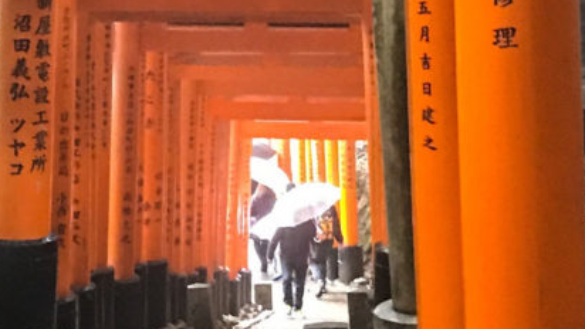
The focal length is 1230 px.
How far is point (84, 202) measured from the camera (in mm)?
10962

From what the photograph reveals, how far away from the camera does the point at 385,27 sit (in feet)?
24.2

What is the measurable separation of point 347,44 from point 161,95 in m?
2.36

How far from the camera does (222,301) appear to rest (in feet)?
60.4

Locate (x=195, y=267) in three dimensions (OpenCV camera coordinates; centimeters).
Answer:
(-139, 146, 1763)

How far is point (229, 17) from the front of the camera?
38.1 ft

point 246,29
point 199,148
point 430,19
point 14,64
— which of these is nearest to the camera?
point 430,19

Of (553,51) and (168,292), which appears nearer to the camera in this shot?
(553,51)

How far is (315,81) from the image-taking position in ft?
58.0

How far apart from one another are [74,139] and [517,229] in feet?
23.3

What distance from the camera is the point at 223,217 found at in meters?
22.6

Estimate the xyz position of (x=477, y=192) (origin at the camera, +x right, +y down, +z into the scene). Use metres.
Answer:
(0.57, 0.08, 3.84)

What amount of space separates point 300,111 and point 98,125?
1040cm

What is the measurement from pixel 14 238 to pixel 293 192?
10655 millimetres

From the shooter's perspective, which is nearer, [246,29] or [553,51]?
[553,51]

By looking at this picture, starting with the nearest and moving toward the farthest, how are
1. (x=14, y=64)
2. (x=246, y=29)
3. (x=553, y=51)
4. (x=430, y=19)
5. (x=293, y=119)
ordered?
(x=553, y=51)
(x=430, y=19)
(x=14, y=64)
(x=246, y=29)
(x=293, y=119)

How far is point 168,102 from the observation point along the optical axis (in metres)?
15.6

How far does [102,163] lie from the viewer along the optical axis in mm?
12152

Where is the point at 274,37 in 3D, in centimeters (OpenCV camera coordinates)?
(-21, -148, 1427)

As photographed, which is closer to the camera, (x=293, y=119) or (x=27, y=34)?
(x=27, y=34)

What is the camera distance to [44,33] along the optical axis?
8.87 metres

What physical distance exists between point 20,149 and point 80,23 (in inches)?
85.0

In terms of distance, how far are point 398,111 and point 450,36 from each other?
9.07 ft
